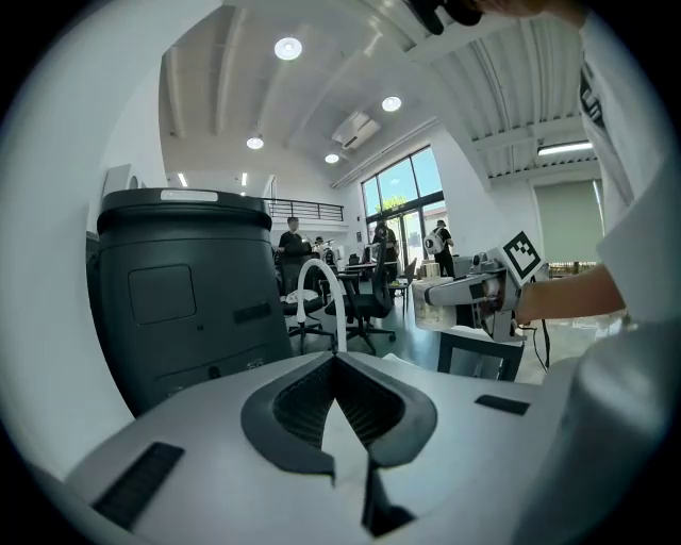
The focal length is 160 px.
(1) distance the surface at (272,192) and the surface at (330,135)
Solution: 2.61 m.
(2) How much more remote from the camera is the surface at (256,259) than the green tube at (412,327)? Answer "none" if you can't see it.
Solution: none
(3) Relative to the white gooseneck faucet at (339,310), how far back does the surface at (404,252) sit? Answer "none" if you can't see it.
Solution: 4.34 m.
